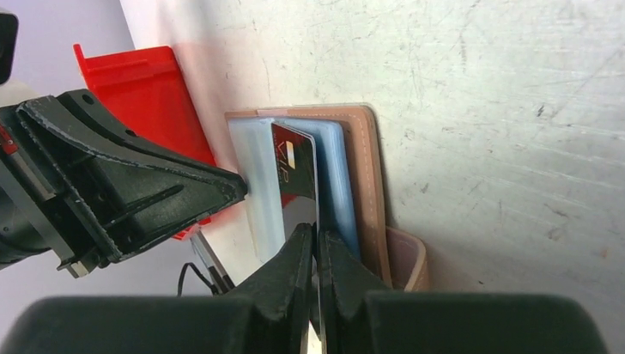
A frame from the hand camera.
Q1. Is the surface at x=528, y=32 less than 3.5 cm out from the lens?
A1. Nope

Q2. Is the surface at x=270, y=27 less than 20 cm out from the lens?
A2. Yep

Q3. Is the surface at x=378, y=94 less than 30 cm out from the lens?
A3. Yep

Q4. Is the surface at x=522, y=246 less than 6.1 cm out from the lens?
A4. Nope

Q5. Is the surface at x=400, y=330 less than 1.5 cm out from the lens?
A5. Nope

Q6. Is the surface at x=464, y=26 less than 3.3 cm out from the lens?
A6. Nope

